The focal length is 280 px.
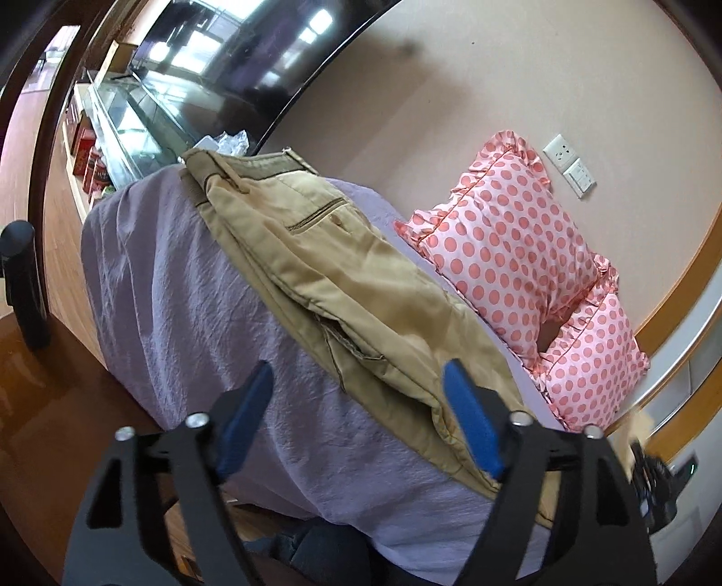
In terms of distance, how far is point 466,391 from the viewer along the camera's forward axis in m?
0.090

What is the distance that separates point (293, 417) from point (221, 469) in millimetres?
140

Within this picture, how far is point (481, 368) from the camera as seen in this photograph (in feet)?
1.076

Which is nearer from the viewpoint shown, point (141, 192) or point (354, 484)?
point (141, 192)

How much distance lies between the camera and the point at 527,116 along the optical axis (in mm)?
539

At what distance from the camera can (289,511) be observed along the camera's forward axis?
35.7 centimetres

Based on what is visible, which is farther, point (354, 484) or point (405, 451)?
point (354, 484)

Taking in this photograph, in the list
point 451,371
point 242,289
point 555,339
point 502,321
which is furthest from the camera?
point 555,339

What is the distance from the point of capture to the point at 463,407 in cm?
9.0

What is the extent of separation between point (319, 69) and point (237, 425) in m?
0.743

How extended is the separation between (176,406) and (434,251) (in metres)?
0.500

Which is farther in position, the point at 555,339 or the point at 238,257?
the point at 555,339

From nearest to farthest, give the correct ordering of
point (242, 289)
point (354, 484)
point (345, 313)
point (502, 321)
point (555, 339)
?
point (345, 313) → point (242, 289) → point (354, 484) → point (502, 321) → point (555, 339)

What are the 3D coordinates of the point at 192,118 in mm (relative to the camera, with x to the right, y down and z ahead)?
(-552, -583, 652)

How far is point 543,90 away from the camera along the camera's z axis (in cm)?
48.5

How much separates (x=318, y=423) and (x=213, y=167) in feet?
0.654

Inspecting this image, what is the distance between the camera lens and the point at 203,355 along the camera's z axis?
18.7 cm

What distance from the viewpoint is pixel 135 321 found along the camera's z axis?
19.8 cm

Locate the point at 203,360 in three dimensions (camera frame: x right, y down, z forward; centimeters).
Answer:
(-12.2, 5.1, 18.8)

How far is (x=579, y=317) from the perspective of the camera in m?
0.605

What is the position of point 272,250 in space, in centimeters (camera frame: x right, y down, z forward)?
(-4.8, -2.4, 14.5)

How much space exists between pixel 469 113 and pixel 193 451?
2.738 feet

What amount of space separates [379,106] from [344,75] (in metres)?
0.162
